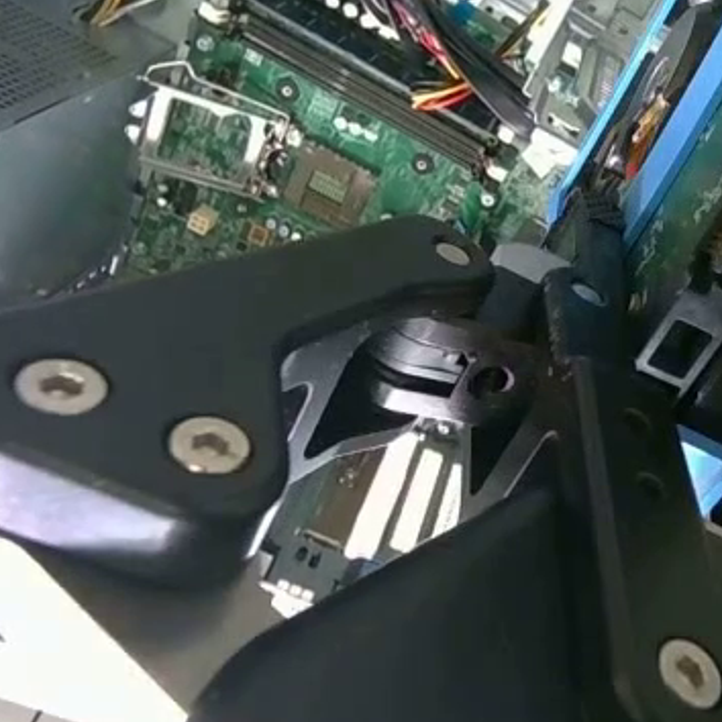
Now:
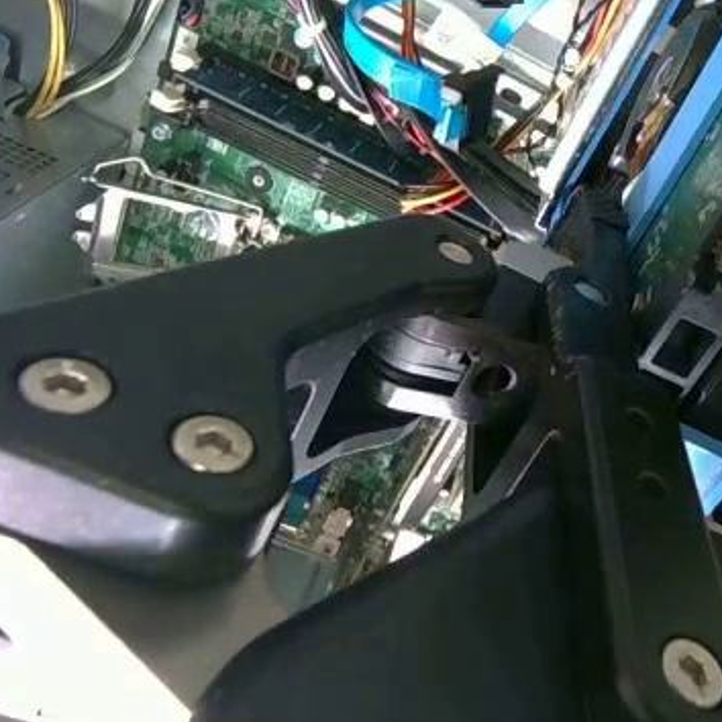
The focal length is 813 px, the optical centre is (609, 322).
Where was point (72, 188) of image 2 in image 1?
[127, 84]
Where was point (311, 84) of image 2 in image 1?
[338, 3]
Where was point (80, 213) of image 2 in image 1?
[133, 108]
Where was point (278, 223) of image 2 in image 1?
[302, 130]
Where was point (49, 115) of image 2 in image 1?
[110, 23]
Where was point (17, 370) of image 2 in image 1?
on the gripper
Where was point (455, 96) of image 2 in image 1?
out of view
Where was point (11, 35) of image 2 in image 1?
out of view
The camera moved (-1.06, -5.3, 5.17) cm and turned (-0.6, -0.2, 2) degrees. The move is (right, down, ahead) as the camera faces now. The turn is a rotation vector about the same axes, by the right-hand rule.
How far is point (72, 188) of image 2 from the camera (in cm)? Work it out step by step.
Match in image 1: (127, 84)
Lens distortion: too large to triangulate
Depth by eye ≈ 32.1 cm
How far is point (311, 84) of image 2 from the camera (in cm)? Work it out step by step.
Match in image 1: (338, 3)
Lens distortion: small
Corrected for the turn = (338, 3) rotated by (0.6, 0.2, -2) degrees = (329, 3)
Shift in y = 3 − 84 = -81 px
Pixels from centre = 3 − 322 = -319 px
Depth = (focal length × move down − pixels from centre × move ahead) / shift = (813 × (-5.3) − (-319) × 5.17) / (-81) = (-4308.9 − (-1649.23)) / (-81) = -2659.67 / (-81) = 32.8 cm
